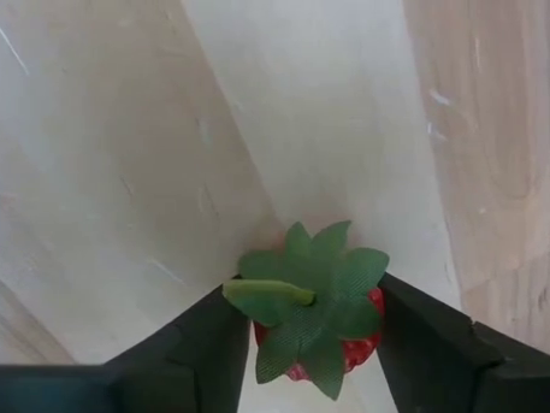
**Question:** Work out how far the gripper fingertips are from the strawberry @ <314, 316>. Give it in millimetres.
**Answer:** 24 millimetres

